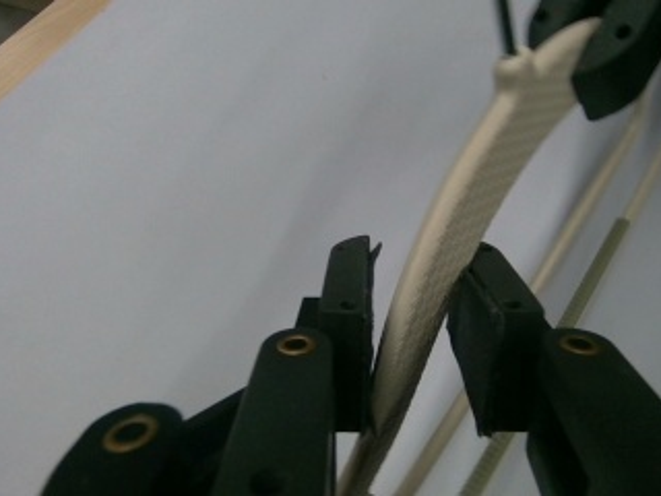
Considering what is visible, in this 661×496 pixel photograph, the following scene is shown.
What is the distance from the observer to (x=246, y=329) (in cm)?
22.5

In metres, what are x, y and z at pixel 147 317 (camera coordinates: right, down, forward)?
(-0.094, 0.036, 0.238)

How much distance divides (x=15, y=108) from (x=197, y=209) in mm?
183

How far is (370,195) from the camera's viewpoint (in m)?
0.251

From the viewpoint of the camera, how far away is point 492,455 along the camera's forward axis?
0.585 feet

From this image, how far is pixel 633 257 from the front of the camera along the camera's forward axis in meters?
0.207

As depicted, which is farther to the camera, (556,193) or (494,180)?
(556,193)

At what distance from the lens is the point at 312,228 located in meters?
0.247

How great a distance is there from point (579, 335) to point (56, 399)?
0.238 meters

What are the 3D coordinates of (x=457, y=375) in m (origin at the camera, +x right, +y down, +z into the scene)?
(0.057, 0.057, 0.197)

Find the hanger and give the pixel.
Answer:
(443, 238)

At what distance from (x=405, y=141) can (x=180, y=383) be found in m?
0.179

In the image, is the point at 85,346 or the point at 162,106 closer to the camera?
the point at 85,346

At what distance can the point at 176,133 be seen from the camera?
301mm

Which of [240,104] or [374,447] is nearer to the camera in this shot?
[374,447]

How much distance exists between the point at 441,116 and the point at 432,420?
0.578 ft

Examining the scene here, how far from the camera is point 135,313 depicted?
0.790ft

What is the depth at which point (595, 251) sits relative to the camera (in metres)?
0.212
